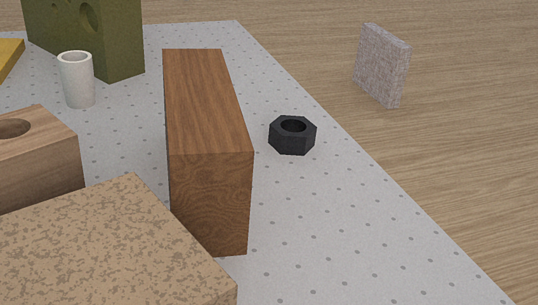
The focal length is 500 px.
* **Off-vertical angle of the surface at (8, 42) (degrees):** 90
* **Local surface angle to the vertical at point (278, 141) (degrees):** 0
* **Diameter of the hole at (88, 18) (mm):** 33
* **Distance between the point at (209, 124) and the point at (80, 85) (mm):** 220
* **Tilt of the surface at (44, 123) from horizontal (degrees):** 0
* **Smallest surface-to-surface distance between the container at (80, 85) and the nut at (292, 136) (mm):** 183
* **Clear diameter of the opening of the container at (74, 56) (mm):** 24
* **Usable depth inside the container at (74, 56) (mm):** 48
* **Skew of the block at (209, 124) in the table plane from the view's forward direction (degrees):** 15
